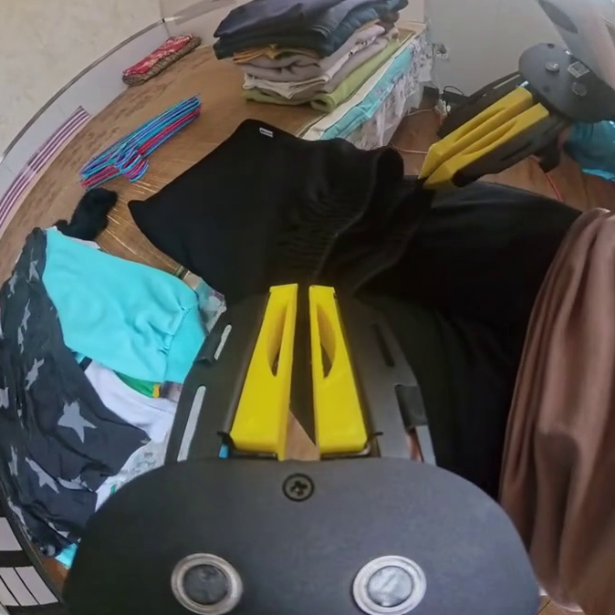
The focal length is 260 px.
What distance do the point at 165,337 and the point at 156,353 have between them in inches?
1.16

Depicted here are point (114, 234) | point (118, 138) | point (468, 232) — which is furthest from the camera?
point (118, 138)

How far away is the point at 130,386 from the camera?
1.000ft

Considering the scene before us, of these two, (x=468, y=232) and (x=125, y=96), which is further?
(x=125, y=96)

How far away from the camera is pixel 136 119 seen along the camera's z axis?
0.823m

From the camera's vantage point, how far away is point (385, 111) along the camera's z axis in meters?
0.685

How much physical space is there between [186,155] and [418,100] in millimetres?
1465

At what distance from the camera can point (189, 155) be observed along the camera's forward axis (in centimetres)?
54.8

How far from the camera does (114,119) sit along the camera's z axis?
0.967m

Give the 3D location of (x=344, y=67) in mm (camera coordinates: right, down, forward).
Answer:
(94, -597, 466)

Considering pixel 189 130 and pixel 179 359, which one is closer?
pixel 179 359

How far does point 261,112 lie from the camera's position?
0.563m

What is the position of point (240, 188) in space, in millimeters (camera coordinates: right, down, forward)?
(-121, -212, 423)

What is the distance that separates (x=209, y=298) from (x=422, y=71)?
152.3 centimetres

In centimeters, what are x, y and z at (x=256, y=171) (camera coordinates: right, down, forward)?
(-9.5, -25.0, 43.1)

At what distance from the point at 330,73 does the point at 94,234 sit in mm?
712

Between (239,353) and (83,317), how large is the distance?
41.4 centimetres

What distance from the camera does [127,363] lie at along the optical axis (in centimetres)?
30.1

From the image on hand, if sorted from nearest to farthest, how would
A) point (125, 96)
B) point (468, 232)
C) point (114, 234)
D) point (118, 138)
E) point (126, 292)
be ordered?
point (468, 232)
point (126, 292)
point (114, 234)
point (118, 138)
point (125, 96)

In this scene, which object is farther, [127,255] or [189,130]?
[189,130]

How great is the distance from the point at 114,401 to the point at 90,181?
786mm

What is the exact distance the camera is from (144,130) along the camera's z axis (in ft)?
1.789

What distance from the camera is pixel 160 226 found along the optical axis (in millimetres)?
424
